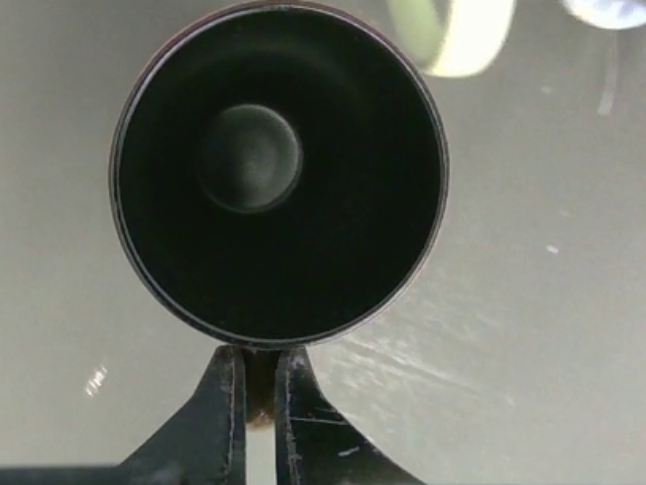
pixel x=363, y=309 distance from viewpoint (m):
0.123
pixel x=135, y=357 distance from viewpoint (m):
0.230
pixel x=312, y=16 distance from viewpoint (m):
0.111
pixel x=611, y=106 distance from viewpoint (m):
0.257
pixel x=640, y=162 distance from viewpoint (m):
0.266
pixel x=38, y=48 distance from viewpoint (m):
0.200
